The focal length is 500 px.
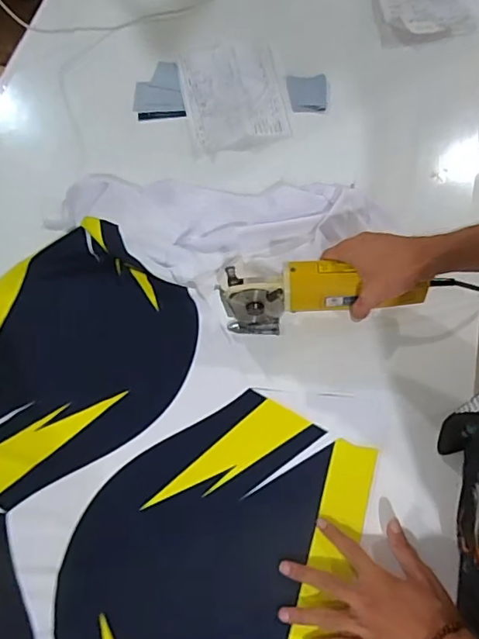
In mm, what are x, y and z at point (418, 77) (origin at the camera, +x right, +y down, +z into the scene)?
(283, -382, 790)

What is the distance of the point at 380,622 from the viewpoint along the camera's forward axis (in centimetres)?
48.3

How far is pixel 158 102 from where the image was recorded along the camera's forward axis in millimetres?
804

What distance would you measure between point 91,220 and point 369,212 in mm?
389

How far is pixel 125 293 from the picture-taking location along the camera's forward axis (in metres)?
0.681

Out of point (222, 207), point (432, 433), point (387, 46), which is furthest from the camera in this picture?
point (387, 46)

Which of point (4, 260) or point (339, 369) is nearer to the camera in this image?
point (339, 369)

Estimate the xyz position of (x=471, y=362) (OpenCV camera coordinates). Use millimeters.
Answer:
(286, 53, 618)

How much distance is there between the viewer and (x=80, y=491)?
58.3 centimetres

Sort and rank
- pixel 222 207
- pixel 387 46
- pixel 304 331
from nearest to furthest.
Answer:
1. pixel 304 331
2. pixel 222 207
3. pixel 387 46

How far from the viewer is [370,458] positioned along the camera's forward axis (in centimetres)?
58.6

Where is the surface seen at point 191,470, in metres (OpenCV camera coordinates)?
(-0.057, 0.177, 0.589)

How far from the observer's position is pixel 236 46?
807 millimetres

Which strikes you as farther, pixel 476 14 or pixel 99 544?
pixel 476 14

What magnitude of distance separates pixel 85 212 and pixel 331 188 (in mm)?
351

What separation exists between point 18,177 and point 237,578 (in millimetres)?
694

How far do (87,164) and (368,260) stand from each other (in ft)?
1.775

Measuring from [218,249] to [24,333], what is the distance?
0.289m

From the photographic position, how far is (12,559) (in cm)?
55.9

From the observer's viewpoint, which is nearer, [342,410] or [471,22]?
[342,410]

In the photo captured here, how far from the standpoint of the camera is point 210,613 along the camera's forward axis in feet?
1.743

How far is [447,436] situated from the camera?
57.9 cm

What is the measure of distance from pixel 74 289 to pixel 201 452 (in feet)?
0.946
